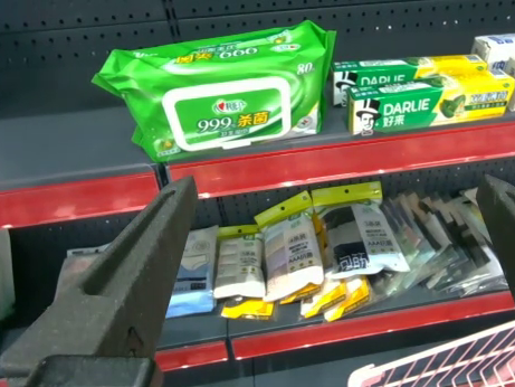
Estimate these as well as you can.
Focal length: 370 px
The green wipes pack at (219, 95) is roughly 0.110 m across.
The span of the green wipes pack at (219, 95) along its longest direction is 0.189 m.
